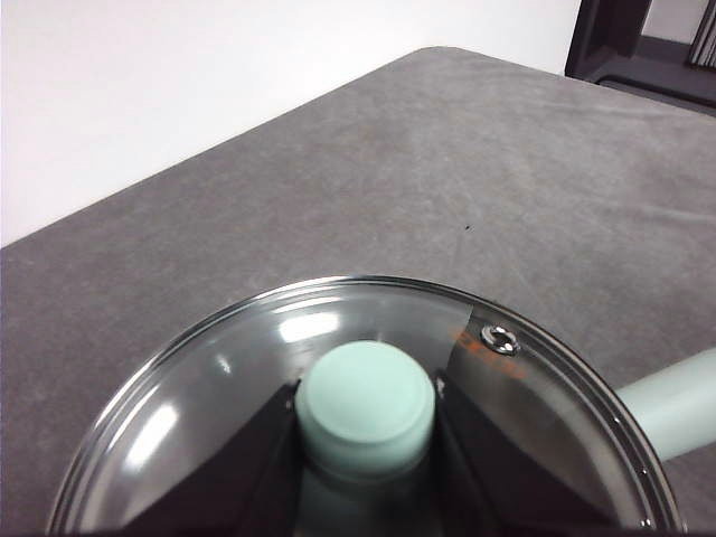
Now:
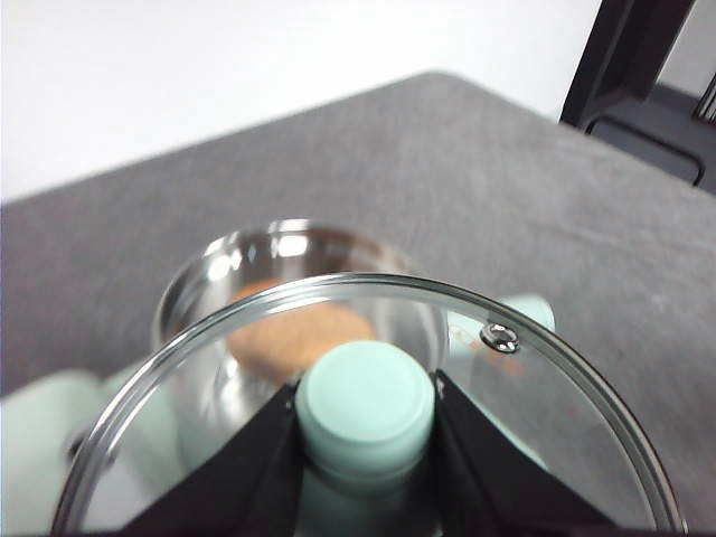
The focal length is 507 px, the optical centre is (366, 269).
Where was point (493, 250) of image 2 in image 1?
[566, 256]
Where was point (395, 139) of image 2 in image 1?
[402, 131]
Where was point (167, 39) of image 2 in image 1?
[92, 45]
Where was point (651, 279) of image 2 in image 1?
out of view
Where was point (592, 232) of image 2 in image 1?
[681, 211]
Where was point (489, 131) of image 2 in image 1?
[512, 105]
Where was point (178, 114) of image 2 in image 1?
[125, 142]
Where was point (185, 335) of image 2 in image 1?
moved
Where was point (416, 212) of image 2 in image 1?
[452, 220]
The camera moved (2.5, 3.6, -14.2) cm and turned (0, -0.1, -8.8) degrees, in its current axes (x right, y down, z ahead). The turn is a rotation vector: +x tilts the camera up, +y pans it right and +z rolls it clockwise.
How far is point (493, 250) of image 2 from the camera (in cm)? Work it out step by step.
In image 1: (566, 256)
Lens distortion: small
Corrected for the turn = (566, 256) rotated by (0, 0.1, 8.8) degrees = (567, 287)
Shift in x = 567 - 493 = 74 px
Pixels from centre = 567 - 366 = 201 px
Depth = (focal length * move right - pixels from centre * move ahead) / shift = (507 * 2.5 - 201 * (-14.2)) / 74 = (1267.5 - (-2854.2)) / 74 = 4121.7 / 74 = 55.7 cm
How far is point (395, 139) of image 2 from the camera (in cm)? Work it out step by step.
In image 1: (402, 131)
Lens distortion: small
Corrected for the turn = (402, 131) rotated by (0, 0.1, 8.8) degrees = (424, 138)
Shift in x = 424 - 395 = 29 px
Pixels from centre = 424 - 366 = 58 px
Depth = (focal length * move right - pixels from centre * move ahead) / shift = (507 * 2.5 - 58 * (-14.2)) / 29 = (1267.5 - (-823.6)) / 29 = 2091.1 / 29 = 72.1 cm
